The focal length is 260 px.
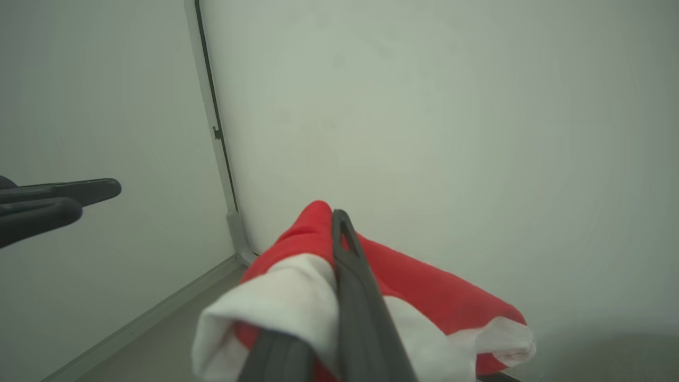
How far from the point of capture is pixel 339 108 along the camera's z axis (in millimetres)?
526

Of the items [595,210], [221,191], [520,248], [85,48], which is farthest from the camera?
[221,191]

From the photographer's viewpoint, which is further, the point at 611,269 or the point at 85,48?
the point at 85,48

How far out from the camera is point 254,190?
0.805 m

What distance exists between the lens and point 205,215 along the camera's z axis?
0.791 metres

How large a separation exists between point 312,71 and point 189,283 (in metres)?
0.704

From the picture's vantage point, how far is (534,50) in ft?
1.062

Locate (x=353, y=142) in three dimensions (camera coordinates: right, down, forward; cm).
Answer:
(2.7, -14.1, 54.0)

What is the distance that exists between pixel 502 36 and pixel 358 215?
399 mm

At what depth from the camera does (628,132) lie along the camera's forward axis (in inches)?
11.78

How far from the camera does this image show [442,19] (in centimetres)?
36.9

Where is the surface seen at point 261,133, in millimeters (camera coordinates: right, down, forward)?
(-206, -204, 689)

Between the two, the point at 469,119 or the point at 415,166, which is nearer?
the point at 469,119

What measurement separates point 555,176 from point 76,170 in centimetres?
86.2

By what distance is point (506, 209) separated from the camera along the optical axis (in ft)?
1.371

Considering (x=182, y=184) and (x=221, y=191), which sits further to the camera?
(x=221, y=191)

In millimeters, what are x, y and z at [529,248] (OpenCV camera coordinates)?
(309, 61, 419)

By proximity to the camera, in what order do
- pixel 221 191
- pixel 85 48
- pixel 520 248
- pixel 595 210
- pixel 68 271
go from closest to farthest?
pixel 595 210 → pixel 520 248 → pixel 85 48 → pixel 68 271 → pixel 221 191

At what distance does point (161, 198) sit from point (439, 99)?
0.692 m

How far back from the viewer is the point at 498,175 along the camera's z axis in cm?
40.6

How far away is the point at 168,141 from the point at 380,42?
560 millimetres

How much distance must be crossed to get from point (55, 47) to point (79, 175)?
0.240m

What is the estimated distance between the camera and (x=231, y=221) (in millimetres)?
858
